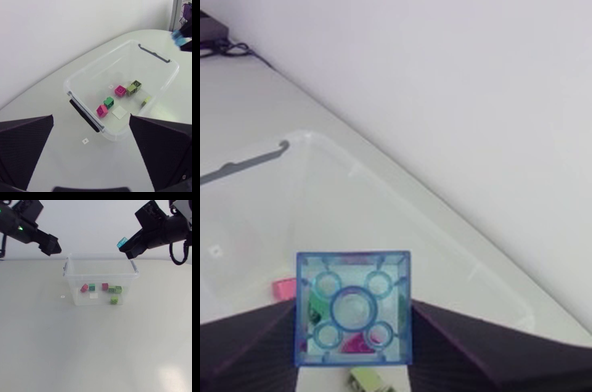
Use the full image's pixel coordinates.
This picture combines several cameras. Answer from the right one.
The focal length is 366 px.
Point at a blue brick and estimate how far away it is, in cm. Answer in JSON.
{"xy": [353, 309], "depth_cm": 9.8}
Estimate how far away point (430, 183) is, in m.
0.648
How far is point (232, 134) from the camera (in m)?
0.623
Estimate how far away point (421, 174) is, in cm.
65.5
